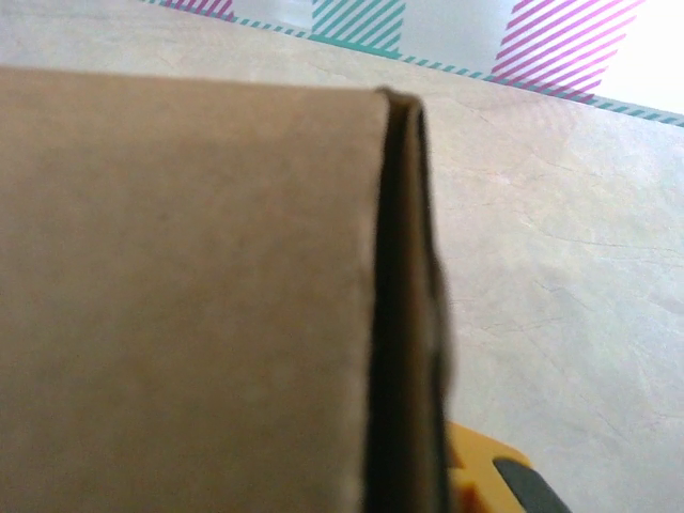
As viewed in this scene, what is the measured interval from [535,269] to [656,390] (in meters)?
0.075

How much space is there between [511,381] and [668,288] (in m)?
0.113

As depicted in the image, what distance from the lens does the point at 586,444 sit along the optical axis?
6.72 inches

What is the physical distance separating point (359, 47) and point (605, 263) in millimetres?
293

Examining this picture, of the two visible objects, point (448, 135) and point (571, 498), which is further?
point (448, 135)

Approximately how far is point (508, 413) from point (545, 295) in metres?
0.070

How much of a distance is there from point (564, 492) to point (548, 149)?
0.733 feet

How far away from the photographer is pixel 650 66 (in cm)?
32.6

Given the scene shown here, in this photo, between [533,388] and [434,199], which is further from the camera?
[434,199]

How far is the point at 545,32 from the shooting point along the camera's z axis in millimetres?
335

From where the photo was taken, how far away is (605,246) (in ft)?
0.786

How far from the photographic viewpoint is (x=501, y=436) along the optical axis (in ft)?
0.562

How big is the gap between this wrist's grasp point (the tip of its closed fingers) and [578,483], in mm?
126

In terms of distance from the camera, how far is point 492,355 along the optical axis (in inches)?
7.62

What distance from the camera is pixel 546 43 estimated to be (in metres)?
0.340

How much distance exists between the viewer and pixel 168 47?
1.182 feet

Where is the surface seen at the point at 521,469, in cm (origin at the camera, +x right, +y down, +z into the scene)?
(2.7, 3.1, 6.2)

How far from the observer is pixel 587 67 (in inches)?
13.45

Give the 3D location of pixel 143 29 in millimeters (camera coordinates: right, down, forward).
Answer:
(-177, -209, 380)

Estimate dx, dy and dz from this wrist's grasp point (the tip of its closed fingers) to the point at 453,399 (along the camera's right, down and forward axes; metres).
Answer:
(0.049, 0.026, 0.087)

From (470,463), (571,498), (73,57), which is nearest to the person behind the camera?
(470,463)

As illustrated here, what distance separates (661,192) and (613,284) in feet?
0.320

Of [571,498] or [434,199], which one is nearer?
[571,498]

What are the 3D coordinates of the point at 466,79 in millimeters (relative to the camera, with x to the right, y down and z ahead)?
(108, -149, 349)

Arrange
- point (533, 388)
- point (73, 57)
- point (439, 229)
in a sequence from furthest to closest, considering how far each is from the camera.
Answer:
point (73, 57) → point (439, 229) → point (533, 388)

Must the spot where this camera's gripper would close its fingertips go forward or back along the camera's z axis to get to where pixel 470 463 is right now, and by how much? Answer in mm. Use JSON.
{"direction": "back", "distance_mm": 30}

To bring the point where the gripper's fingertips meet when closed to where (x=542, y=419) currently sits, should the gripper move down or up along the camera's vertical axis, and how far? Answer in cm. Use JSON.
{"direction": "down", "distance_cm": 3.3}
